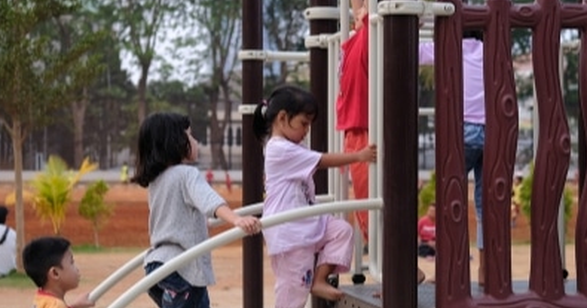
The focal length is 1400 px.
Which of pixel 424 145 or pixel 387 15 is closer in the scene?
pixel 387 15

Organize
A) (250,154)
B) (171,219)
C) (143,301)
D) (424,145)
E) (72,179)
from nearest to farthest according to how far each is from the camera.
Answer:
(171,219), (250,154), (143,301), (72,179), (424,145)

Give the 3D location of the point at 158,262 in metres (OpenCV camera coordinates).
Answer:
(-0.51, 0.41, 5.28)

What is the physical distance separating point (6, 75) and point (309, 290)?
515 inches

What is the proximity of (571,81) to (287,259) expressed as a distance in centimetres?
4664

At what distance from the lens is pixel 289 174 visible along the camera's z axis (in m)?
4.94

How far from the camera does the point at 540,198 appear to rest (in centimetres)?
445

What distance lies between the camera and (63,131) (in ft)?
182

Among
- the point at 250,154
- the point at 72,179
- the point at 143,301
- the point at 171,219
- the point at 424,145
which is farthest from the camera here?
the point at 424,145

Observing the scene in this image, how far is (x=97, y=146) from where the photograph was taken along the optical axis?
56.2m

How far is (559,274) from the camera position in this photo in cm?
445

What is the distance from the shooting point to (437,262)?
14.2ft

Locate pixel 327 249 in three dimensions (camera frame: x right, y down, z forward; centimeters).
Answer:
(12, 34, 494)

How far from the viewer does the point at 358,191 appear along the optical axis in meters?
5.55

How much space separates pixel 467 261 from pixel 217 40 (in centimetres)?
5179

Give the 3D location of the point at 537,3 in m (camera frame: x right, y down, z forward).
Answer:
(0.77, -0.47, 4.41)

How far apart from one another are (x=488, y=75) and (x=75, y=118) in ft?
166

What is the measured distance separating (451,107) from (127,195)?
117 feet

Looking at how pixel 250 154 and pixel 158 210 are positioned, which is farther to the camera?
pixel 250 154

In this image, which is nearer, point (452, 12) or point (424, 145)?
point (452, 12)

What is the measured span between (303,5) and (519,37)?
9401 mm

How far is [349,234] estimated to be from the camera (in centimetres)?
495

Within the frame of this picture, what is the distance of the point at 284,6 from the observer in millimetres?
56586
